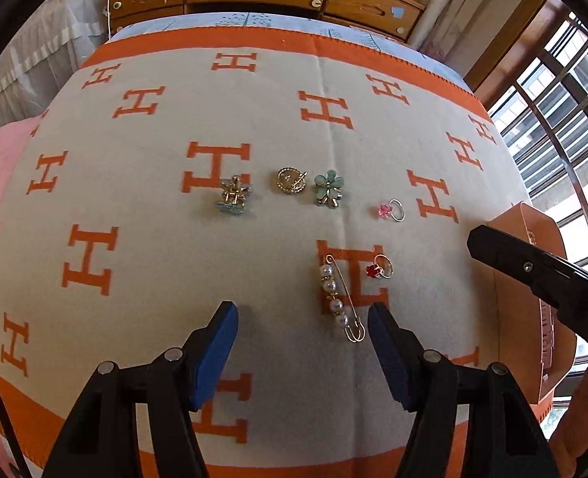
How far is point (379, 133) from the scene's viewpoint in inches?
7.79

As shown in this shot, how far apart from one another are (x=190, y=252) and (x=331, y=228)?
0.285 feet

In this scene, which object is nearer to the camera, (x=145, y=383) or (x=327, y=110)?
(x=145, y=383)

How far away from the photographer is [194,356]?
0.074 meters

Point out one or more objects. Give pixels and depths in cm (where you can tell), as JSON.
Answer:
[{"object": "round gold brooch", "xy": [290, 180], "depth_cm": 15.9}, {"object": "H-patterned blanket", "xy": [148, 228], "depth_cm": 13.3}, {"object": "pearl pin", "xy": [338, 299], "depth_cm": 13.5}, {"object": "red-stone ring", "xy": [378, 269]}, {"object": "pink-stone ring", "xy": [392, 210]}, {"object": "blue-gold brooch", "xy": [233, 196], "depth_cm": 13.7}]

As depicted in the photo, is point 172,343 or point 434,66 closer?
point 172,343

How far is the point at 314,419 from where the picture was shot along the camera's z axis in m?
0.111

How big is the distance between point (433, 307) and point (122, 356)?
0.201 meters

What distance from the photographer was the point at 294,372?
12.0 centimetres

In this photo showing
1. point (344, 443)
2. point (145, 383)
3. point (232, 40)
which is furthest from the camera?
point (232, 40)

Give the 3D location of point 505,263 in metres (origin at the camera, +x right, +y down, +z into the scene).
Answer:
(0.098, 0.011, 0.084)

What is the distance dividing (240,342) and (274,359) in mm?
20

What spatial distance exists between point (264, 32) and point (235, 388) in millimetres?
380

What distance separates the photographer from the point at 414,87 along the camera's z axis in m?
0.252

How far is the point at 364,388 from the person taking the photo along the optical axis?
122 mm

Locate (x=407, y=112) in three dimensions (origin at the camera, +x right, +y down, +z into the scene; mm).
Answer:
(122, -137, 223)

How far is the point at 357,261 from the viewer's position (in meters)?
0.150

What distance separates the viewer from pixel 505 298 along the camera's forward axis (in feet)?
0.498
